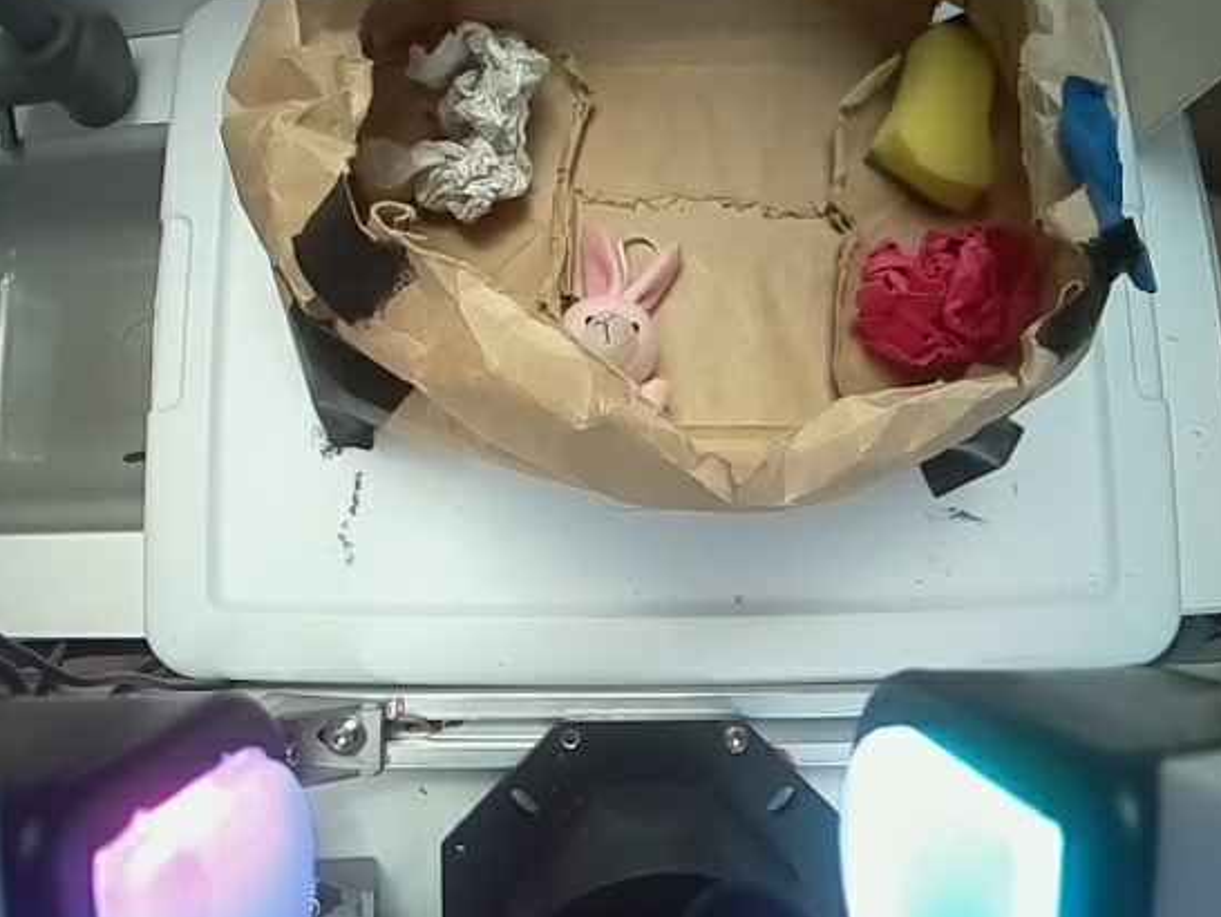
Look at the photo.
Edge to edge, how wide is the yellow sponge (cm)? Just the number. -> 3.6
What's the overall length of the yellow sponge (cm)? Just the number. -> 5.7
Next, the distance between the pink plush bunny seen at (611, 323) and the yellow sponge seen at (933, 139). In cm, please. Just the number. -> 14.0
how far away is the red paper from the camera in this shot
In cm, please. Just the number. -> 24.7
Guess how far the pink plush bunny is from the lens. In cm, please. Just the number. -> 24.8
